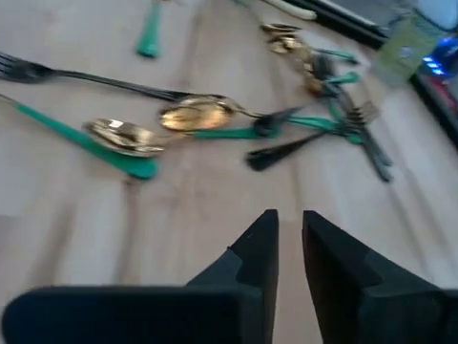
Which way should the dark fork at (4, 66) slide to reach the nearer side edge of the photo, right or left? left
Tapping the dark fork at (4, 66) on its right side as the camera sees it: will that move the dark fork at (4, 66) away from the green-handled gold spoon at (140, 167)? yes
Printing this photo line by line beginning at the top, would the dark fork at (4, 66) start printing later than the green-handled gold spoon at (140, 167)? no
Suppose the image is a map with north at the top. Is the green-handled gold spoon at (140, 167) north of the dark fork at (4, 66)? no
